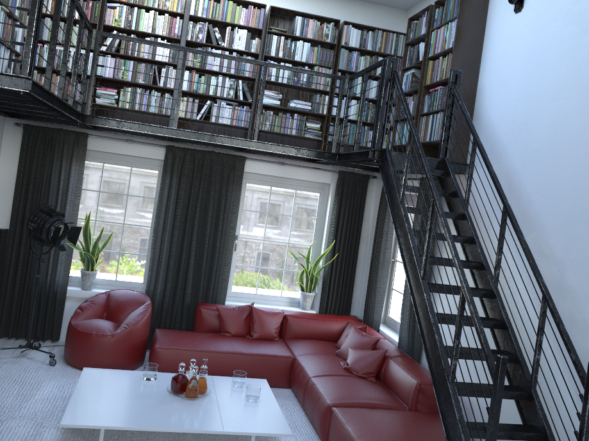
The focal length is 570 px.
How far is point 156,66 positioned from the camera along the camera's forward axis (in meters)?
6.24

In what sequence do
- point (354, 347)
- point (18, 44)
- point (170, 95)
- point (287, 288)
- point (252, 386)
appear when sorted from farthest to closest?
point (287, 288) > point (170, 95) > point (354, 347) > point (252, 386) > point (18, 44)

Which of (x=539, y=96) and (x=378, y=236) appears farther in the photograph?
(x=378, y=236)

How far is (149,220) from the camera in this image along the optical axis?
676 cm

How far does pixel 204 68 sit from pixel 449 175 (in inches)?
120

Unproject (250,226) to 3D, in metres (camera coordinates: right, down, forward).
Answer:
(-0.54, 0.07, 7.04)

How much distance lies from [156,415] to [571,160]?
352cm

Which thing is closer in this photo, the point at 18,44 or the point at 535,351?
the point at 18,44

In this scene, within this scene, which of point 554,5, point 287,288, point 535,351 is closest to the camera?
point 535,351

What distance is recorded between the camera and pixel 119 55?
6.17 m

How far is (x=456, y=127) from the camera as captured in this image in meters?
5.20

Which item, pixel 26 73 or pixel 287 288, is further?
pixel 287 288

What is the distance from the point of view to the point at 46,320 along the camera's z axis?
6330mm

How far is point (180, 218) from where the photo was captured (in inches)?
260

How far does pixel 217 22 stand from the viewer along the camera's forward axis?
20.9 feet

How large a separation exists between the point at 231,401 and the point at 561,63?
3.70 meters

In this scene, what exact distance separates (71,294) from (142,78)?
2.56 metres

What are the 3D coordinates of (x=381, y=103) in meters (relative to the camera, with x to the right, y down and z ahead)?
(0.77, -1.03, 4.96)

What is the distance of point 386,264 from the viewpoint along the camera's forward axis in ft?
21.8

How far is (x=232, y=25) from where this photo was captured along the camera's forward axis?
21.1ft

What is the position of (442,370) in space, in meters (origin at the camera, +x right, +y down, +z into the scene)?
(0.92, 0.93, 3.61)

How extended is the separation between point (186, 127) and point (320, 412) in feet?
11.6

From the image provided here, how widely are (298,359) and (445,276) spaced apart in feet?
5.66
